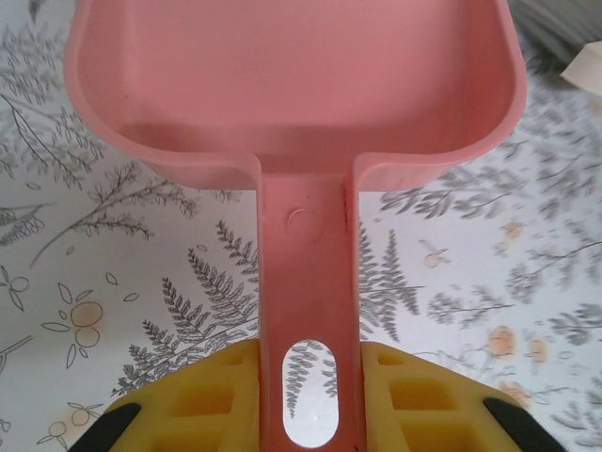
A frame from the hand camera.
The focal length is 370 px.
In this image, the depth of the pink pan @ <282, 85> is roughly thirteen centimetres.
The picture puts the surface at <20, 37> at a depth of seventeen centimetres.
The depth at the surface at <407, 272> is twenty-one centimetres.
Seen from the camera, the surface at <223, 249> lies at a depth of eighteen centimetres.
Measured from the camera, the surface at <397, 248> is twenty-one centimetres away.
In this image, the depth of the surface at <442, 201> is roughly twenty-two centimetres.
